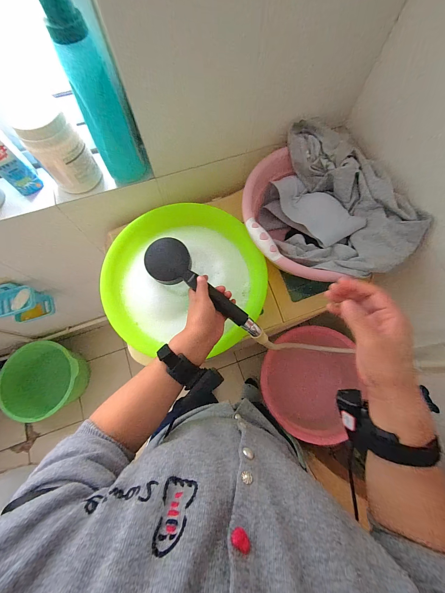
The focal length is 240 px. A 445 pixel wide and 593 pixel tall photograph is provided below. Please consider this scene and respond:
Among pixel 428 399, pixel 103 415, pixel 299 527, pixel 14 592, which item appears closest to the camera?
pixel 14 592

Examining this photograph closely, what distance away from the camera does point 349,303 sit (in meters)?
0.291

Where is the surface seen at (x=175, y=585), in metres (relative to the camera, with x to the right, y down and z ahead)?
(-0.030, 0.183, 0.150)

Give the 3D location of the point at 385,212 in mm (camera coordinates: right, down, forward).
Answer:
(368, -189, 534)

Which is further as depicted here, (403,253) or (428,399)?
(428,399)

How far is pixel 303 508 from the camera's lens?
22.6 cm

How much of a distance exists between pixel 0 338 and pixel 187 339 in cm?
126.0

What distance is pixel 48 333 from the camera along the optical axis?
1.212m

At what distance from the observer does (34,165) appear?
554mm

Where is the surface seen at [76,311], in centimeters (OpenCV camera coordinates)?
(-79.4, 8.1, 128.7)

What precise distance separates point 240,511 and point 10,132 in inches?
29.96

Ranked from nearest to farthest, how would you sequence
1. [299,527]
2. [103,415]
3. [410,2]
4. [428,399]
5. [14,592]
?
[14,592] → [299,527] → [103,415] → [410,2] → [428,399]

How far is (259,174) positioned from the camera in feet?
1.842

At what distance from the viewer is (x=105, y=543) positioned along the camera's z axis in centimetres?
17.2

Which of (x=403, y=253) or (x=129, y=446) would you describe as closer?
(x=129, y=446)

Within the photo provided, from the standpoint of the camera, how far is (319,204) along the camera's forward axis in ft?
1.966

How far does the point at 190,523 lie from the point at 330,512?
14.3 centimetres

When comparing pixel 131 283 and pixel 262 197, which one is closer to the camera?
pixel 131 283

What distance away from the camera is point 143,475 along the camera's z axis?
0.744ft

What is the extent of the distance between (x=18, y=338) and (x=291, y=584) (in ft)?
4.807

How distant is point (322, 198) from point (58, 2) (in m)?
0.585

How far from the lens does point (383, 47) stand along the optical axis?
48.8 cm

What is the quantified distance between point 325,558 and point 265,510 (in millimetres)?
55
